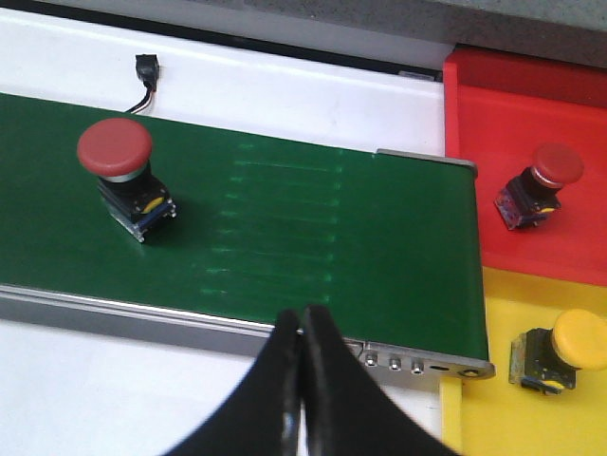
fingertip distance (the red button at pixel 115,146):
18.0 centimetres.
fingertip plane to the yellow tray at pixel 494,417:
16.2 centimetres.
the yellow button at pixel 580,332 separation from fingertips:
24.3 centimetres.
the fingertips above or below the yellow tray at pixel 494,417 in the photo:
Above.
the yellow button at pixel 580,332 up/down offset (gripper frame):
9.6 centimetres down.
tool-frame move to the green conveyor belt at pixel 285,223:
1.5 centimetres to the left, 4.6 centimetres down and 20.0 centimetres forward.
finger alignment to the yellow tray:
13.1 centimetres to the right and 17.5 centimetres down.
